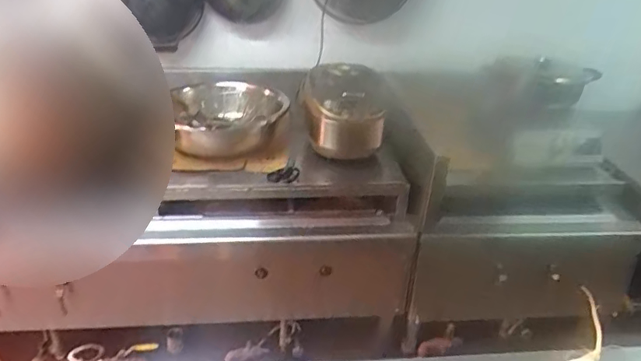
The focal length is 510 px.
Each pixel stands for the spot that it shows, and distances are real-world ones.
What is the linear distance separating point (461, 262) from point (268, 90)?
87.0cm

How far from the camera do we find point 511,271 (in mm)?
1649

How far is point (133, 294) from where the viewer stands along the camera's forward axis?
65.91 inches

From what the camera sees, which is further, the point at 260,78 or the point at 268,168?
the point at 260,78

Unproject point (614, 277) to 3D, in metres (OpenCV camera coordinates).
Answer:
(0.920, 0.303, 1.601)

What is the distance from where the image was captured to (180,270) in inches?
65.01

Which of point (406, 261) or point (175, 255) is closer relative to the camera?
point (406, 261)

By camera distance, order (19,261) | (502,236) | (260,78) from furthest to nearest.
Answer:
(260,78) > (502,236) > (19,261)

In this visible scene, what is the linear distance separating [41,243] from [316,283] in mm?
806

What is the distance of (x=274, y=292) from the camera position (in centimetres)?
161.5

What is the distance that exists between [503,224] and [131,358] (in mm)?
1243

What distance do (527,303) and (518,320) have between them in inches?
2.95

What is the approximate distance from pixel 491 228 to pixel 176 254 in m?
1.001

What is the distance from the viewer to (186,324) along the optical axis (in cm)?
167.0

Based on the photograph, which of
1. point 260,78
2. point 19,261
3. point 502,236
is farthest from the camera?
point 260,78

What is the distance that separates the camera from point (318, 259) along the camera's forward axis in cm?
151.4

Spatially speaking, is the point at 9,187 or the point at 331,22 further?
the point at 331,22

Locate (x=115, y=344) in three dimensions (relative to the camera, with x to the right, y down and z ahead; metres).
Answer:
(-0.623, 0.498, 1.556)

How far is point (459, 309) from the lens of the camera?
168.5 cm

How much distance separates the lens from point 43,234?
1.486 meters

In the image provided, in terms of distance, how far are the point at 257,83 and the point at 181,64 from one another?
1.144 ft

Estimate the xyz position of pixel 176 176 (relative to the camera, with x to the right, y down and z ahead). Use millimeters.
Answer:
(-454, -11, 1610)

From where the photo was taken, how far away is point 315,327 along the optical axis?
1.706m
